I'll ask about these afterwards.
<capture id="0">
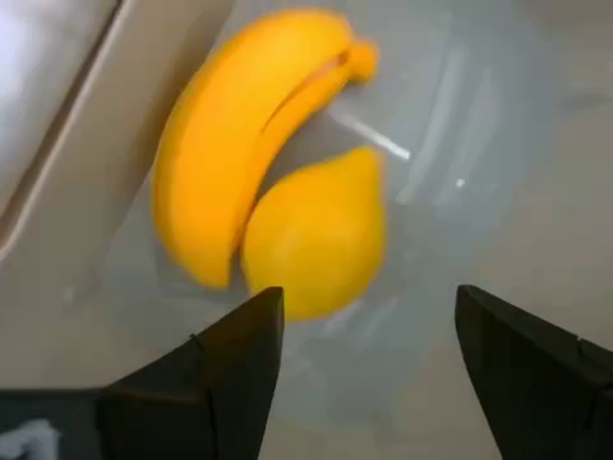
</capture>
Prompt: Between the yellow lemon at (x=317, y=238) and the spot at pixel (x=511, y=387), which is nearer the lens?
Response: the spot at pixel (x=511, y=387)

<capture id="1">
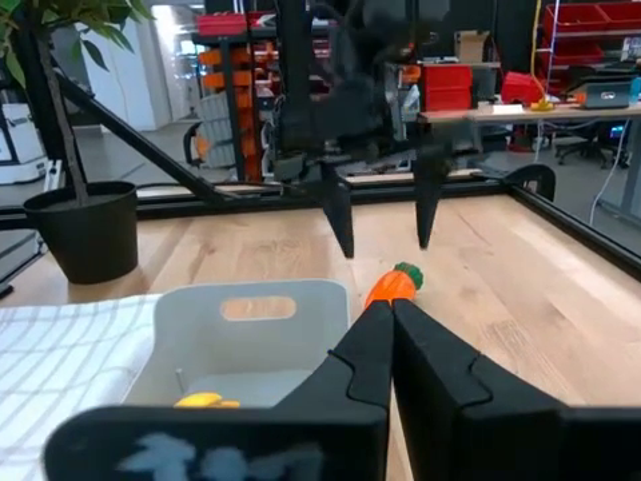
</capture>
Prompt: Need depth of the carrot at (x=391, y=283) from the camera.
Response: 39.7 cm

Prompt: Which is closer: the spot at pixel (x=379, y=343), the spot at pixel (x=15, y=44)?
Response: the spot at pixel (x=379, y=343)

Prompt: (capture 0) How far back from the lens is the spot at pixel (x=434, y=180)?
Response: 15.0 cm

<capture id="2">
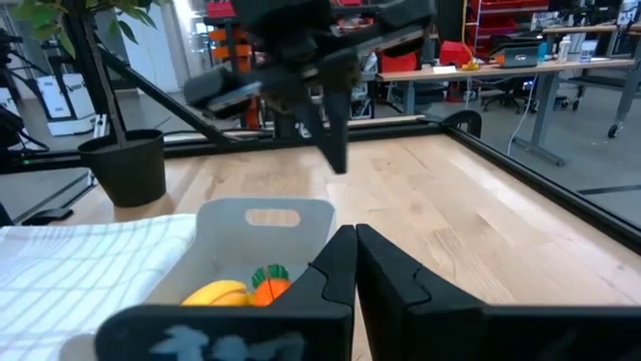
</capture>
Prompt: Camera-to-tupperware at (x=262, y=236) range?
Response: 32.9 cm

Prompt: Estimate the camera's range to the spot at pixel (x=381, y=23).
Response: 22.6 cm

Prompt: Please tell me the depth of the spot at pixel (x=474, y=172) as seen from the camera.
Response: 52.1 cm

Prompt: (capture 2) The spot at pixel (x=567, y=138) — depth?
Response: 276.0 cm

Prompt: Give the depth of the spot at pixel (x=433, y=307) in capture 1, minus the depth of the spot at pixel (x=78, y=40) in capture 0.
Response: 28.8 cm

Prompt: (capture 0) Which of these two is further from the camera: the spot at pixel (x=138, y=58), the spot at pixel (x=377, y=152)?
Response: the spot at pixel (x=377, y=152)

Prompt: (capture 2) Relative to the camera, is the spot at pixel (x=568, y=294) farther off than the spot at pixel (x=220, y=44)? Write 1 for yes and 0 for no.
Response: 0

